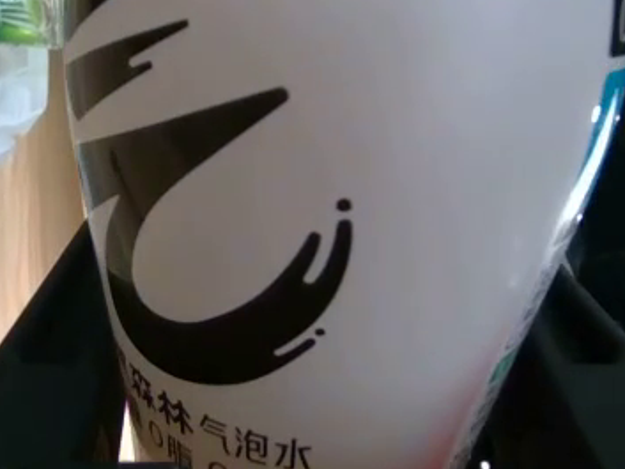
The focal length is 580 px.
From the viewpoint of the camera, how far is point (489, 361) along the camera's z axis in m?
0.075

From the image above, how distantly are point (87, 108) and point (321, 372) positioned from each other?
0.135ft

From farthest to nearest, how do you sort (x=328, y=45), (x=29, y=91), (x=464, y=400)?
(x=29, y=91) → (x=464, y=400) → (x=328, y=45)

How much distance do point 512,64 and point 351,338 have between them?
0.110 ft

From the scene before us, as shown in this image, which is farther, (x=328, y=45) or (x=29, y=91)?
(x=29, y=91)

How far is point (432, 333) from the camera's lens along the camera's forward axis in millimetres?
69

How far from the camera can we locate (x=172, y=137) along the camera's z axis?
0.060 m

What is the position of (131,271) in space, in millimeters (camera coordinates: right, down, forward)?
(-22, 5, 70)

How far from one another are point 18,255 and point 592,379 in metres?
0.718

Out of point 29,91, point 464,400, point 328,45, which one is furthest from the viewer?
point 29,91

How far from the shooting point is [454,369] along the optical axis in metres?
0.073

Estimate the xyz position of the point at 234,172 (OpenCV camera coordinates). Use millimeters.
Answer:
(-8, -6, 60)

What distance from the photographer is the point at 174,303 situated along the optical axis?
69 millimetres

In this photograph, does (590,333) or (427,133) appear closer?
(427,133)

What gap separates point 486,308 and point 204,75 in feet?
0.135

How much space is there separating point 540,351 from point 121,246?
5.9 centimetres

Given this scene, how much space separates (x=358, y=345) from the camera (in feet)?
0.224

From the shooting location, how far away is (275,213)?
0.200ft

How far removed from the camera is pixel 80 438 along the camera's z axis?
6.9cm

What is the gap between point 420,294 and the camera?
2.60 inches

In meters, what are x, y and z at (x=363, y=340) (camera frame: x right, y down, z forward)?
(0.006, 0.012, 0.068)

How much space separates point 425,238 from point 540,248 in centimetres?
1.5
